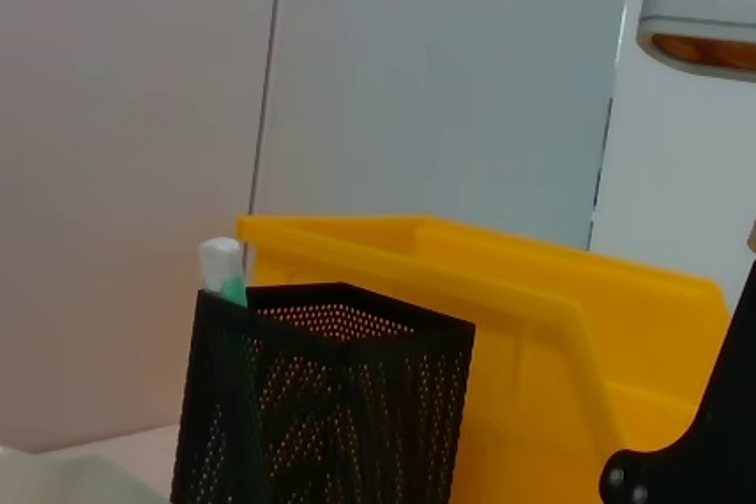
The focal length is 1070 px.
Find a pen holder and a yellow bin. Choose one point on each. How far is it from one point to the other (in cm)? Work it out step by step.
Pen holder: pixel (325, 400), depth ~ 34.0 cm
Yellow bin: pixel (569, 320), depth ~ 39.9 cm
Offset across the image ~ 8.3 cm
Depth offset = 39.9 - 34.0 = 5.9 cm
Distance = sqrt(offset across the image**2 + depth offset**2) = sqrt(8.3**2 + 5.9**2) = 10.2 cm
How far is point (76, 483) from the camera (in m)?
0.342
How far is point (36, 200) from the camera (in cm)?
48.0
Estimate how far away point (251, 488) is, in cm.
35.4
